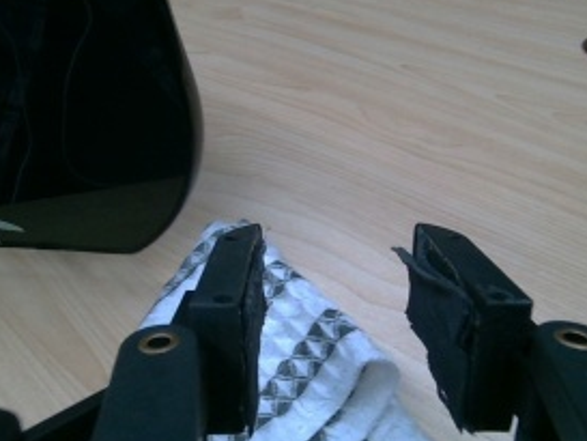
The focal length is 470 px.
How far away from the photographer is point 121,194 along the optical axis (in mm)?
219

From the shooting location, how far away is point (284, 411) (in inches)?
6.79

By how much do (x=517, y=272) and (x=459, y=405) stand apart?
0.536 ft

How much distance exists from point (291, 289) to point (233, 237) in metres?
0.097

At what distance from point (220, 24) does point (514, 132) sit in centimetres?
28.4

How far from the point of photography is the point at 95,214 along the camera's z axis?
0.757 ft

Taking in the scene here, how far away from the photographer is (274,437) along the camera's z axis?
16.7 centimetres

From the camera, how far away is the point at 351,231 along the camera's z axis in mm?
250

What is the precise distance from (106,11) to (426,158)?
0.627 ft

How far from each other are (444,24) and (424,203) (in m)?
0.211

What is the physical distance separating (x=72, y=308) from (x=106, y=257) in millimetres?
34

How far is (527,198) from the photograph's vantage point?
251 mm

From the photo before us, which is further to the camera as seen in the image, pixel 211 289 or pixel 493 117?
pixel 493 117

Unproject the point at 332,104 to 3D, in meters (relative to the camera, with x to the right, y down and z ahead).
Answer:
(0.027, -0.082, 0.331)

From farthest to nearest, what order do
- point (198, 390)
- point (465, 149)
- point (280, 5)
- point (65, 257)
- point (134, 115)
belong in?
point (280, 5)
point (465, 149)
point (65, 257)
point (134, 115)
point (198, 390)

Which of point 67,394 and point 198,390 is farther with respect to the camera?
point 67,394

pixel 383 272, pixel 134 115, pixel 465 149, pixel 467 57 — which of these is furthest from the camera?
pixel 467 57

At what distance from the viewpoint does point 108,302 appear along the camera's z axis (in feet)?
0.776

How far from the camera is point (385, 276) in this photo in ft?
0.748

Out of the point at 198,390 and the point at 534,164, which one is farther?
the point at 534,164

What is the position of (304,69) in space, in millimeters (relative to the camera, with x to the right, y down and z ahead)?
(8, -117, 366)

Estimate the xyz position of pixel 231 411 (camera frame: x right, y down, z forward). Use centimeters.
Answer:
(-1.0, 3.0, 7.4)

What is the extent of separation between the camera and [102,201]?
0.223 meters
